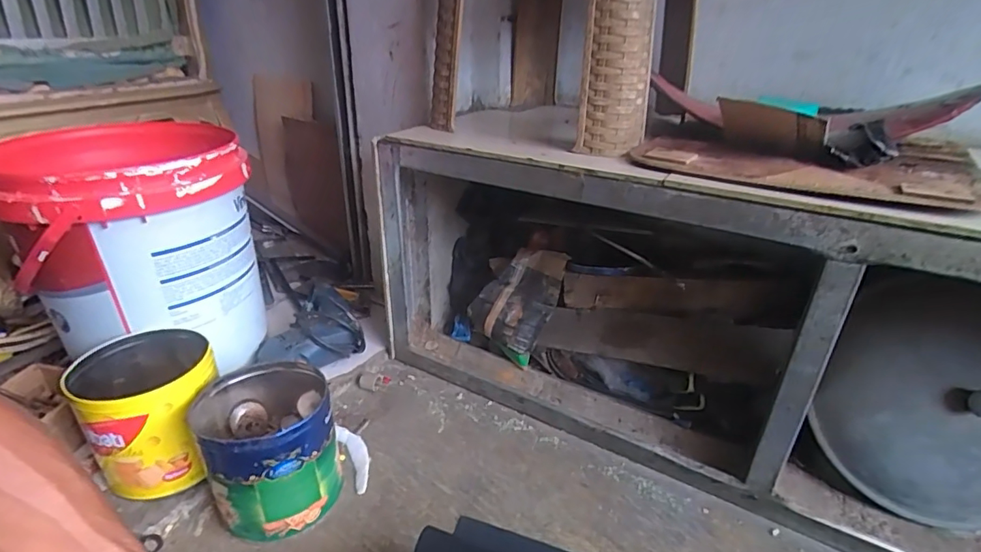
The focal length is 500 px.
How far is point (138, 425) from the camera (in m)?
0.566
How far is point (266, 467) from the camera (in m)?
0.546
